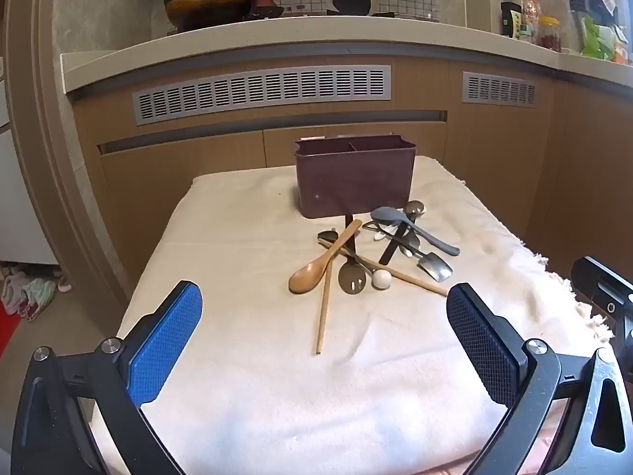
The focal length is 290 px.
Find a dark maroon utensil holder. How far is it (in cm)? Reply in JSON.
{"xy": [359, 174], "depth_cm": 43.0}
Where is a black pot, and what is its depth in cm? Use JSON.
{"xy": [192, 6], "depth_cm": 60.0}
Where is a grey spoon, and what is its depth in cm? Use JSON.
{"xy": [386, 212], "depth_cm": 43.5}
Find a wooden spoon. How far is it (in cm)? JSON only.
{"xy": [310, 274], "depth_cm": 32.3}
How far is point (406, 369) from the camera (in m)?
0.22
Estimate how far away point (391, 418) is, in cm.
17.3
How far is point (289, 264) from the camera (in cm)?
35.7
